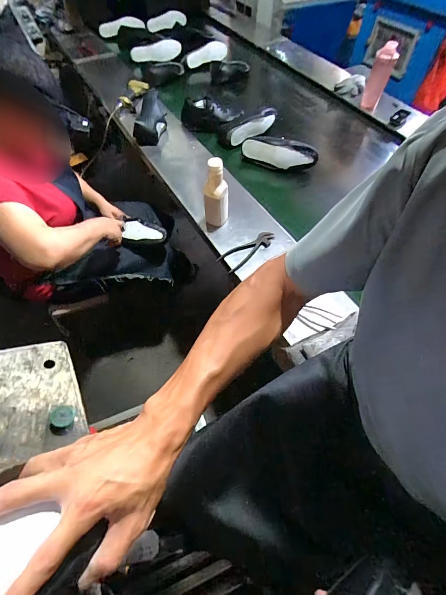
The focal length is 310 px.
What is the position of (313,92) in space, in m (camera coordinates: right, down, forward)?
(0.420, -0.947, 1.453)

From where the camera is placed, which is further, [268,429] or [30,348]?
[30,348]

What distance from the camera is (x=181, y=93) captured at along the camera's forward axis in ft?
5.752

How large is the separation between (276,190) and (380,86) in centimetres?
77.7

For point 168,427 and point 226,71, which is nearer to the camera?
point 168,427

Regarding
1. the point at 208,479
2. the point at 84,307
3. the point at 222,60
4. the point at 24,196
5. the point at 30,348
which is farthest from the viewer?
the point at 222,60

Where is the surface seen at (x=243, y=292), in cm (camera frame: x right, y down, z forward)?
(2.6, -0.6, 38.4)

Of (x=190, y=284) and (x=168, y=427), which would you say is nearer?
(x=168, y=427)

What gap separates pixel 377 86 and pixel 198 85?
939 millimetres

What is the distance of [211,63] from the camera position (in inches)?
67.90

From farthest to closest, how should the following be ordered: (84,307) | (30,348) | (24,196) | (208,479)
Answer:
(84,307), (24,196), (30,348), (208,479)

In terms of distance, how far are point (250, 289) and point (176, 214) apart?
1.161m

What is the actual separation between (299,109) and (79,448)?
5.062ft

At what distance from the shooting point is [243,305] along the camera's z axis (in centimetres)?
37.1

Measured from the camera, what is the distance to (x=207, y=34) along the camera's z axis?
2078 millimetres

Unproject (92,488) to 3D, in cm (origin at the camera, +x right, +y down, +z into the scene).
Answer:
(-11.0, 15.9, 26.2)

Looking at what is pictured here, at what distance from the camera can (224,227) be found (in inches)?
38.91

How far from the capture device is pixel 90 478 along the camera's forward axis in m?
0.268

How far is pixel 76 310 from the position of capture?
1163 mm

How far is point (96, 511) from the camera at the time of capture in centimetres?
25.6

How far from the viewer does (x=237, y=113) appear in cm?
135.1

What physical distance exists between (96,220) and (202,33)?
76.13 inches

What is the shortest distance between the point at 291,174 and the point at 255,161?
0.499 ft
